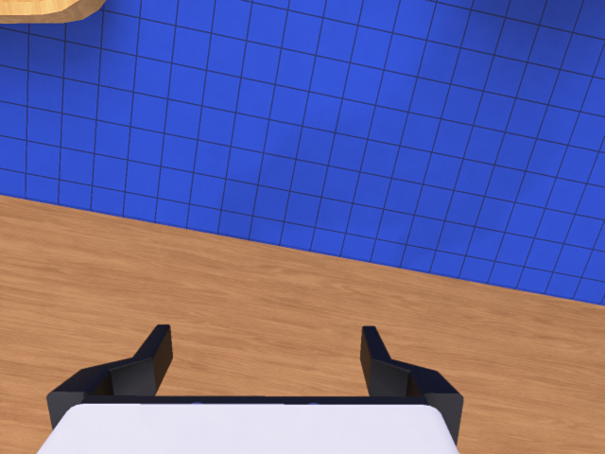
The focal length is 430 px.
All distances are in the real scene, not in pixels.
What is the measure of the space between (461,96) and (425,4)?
0.137 ft

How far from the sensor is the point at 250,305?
105.6 cm

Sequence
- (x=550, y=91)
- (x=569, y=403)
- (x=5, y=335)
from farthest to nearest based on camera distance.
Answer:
(x=569, y=403) → (x=5, y=335) → (x=550, y=91)

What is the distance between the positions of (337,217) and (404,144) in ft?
0.150

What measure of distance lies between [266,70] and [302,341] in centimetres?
96.7

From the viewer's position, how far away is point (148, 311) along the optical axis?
1.058 m

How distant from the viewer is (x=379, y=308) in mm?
1061

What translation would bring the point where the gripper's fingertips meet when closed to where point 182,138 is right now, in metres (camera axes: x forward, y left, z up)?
(0.020, 0.040, 0.088)

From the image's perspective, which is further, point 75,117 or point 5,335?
point 5,335

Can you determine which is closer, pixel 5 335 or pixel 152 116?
pixel 152 116

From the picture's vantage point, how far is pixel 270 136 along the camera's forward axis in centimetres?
19.6

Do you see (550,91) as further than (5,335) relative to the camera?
No

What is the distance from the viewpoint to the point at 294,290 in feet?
3.433

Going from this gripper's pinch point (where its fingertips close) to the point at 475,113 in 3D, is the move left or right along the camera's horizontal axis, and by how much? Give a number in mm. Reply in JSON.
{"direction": "right", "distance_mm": 93}

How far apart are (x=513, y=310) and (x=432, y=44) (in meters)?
1.040

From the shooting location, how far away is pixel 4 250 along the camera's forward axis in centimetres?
101.1

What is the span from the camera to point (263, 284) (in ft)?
3.415

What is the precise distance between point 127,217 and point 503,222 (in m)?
0.183

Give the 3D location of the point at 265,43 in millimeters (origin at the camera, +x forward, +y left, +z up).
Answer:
(185, 16, 80)

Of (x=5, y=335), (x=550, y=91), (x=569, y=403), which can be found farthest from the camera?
(x=569, y=403)

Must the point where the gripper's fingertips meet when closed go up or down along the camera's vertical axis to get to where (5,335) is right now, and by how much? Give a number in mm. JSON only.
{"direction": "down", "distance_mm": 225}

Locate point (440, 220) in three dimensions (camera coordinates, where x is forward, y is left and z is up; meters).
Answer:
(0.207, -0.067, 0.003)

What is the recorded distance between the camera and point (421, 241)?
210 mm

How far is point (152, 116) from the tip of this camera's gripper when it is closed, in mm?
112

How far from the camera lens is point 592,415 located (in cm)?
115.4

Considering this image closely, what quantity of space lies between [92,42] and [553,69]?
20.2 cm

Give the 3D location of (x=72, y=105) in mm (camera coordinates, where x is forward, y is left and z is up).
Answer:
(191, 103, 54)
